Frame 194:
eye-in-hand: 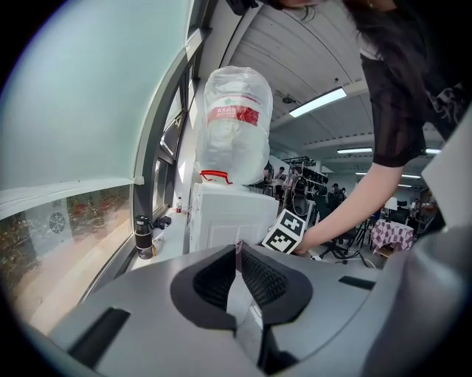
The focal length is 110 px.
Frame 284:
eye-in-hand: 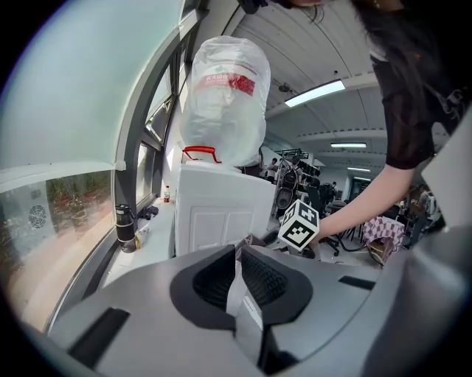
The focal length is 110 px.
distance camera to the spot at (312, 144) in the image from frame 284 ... 3699mm
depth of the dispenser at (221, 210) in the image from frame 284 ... 252mm
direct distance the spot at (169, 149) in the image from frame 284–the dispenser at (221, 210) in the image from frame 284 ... 1502mm
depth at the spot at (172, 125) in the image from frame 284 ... 1270mm
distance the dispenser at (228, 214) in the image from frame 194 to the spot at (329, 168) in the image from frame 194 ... 6362mm
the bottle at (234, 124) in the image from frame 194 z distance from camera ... 313mm
